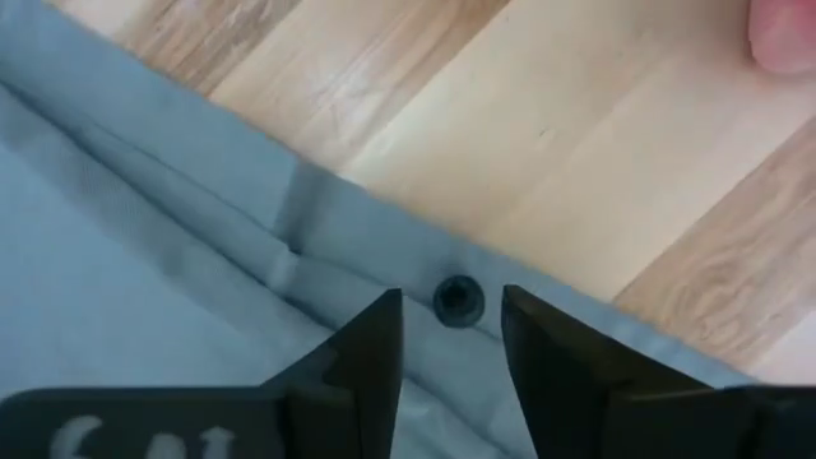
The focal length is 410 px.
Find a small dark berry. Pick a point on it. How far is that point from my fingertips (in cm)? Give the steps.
Where the fingertips would meet: at (450, 306), depth ~ 11.0 cm
Small dark berry: at (457, 300), depth ~ 12.5 cm
Ahead = object depth - fingertip depth = 12.5 - 11.0 = 1.5 cm
Right of the fingertips ~ 0.3 cm
Down from the fingertips ~ 0.1 cm
Distance = sqrt(ahead**2 + right**2 + down**2) = sqrt(1.5**2 + 0.3**2 + 0.1**2) = 1.5 cm
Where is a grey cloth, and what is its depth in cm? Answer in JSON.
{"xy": [154, 282], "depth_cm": 12.2}
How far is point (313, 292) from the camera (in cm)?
12.5
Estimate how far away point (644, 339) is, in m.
0.127
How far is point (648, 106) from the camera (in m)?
0.122
